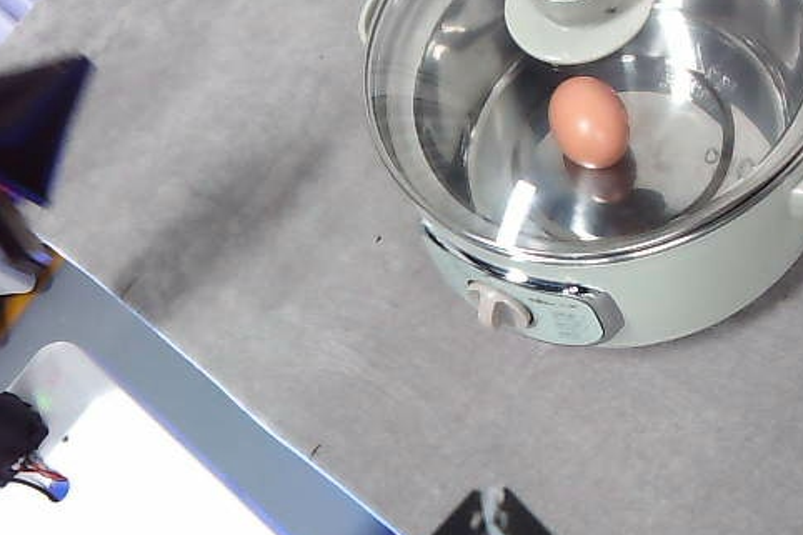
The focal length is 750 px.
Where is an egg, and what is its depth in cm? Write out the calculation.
Location: (587, 112)
Edge pixels: (588, 77), (588, 167)
Apparent span = 167 - 77 = 90 px
Real span: about 5.1 cm
Depth = focal length * real span / apparent span = 750 * 5.1 / 90 = 42.5 cm
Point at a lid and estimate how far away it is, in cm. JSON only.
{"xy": [728, 67], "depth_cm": 43.6}
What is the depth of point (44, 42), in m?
0.71
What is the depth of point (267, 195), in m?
0.58
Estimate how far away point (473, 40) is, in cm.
45.3
